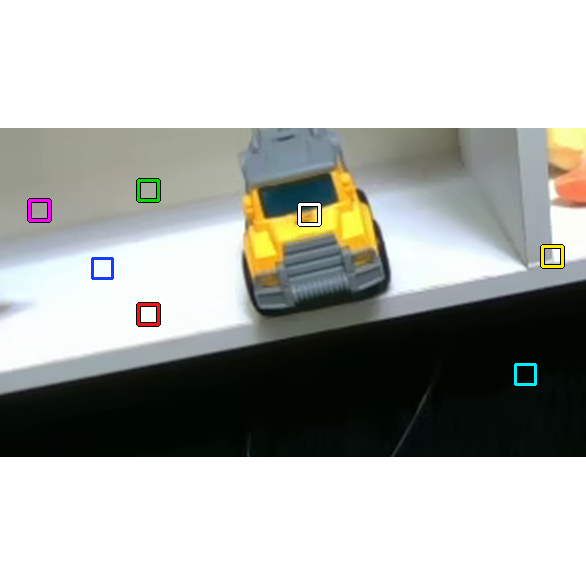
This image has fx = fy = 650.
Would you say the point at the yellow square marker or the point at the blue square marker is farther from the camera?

The point at the blue square marker is farther.

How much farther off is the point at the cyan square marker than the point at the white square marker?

8.4cm, approximately.

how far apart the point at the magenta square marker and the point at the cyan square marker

Just about 35.8cm.

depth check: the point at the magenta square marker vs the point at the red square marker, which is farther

The point at the magenta square marker is further away.

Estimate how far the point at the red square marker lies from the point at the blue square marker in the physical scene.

Looks like 8.5cm.

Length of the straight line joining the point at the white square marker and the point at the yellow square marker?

11.4cm or so.

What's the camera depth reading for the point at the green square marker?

Somewhere near 49.3cm.

